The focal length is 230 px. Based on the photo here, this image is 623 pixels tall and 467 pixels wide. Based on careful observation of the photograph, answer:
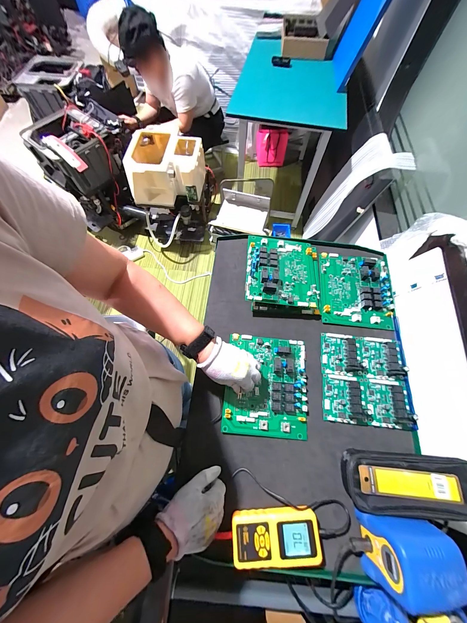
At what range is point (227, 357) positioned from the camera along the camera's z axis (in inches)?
16.28

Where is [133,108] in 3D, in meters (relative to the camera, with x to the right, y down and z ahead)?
(-0.681, -1.374, 1.537)

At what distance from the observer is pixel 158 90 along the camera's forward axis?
1.324 metres

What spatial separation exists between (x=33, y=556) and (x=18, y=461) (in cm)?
6.6

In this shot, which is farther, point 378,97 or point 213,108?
point 213,108

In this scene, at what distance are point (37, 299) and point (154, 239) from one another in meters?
1.542

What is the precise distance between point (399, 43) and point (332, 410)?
1.578 m

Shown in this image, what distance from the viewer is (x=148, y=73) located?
48.91 inches

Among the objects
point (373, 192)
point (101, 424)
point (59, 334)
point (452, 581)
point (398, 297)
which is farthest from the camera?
point (373, 192)

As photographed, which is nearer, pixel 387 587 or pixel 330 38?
pixel 387 587

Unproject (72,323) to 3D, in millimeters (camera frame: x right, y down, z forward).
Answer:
(-138, 11, 195)

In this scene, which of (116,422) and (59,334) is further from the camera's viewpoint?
(116,422)

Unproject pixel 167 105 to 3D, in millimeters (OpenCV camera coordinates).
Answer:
(-412, -1278, 1408)

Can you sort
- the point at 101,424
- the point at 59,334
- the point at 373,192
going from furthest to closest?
the point at 373,192 → the point at 101,424 → the point at 59,334

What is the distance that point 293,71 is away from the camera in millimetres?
1276

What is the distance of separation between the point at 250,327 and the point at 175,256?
1249 mm

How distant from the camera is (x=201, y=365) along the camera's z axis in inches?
15.74

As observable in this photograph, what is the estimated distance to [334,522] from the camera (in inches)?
15.68

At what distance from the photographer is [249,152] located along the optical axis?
1978 mm

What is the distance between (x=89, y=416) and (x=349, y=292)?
22.97 inches

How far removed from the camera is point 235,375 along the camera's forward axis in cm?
39.7

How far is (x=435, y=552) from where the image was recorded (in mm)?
317

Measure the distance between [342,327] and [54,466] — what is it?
545 millimetres
